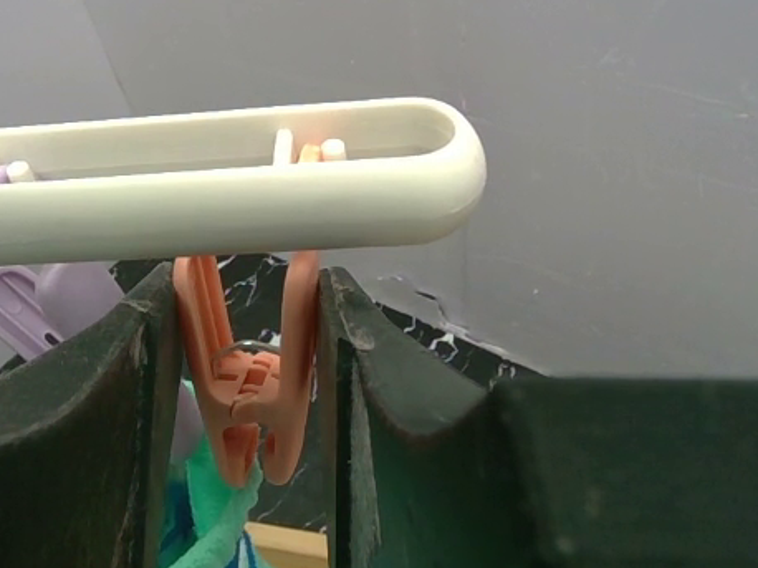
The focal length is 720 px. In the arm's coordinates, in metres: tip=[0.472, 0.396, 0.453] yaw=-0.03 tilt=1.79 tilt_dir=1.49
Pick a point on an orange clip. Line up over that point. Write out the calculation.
Orange clip: at (252, 383)
Spot straight below the gripper: (248, 281)
Error right in the picture ≈ -0.003 m
Error up in the picture ≈ -0.015 m
Picture right, in the arm's axes = (cos(yaw), sin(yaw)) = (cos(-0.03), sin(-0.03)) = (1.000, -0.030)
Picture up, in the arm's axes = (-sin(yaw), cos(yaw)) = (0.030, 1.000)
Move = error right * picture right + error up * picture up = -0.003 * (1.000, -0.030) + (-0.015) * (0.030, 1.000) = (-0.003, -0.015) m
Goal = tip + move = (0.472, 0.396) + (-0.003, -0.015) = (0.469, 0.381) m
Distance to move = sqrt((-0.003)^2 + (-0.015)^2) = 0.015 m
Lined up before moving (within 0.02 m)? 0.015 < 0.02, so yes
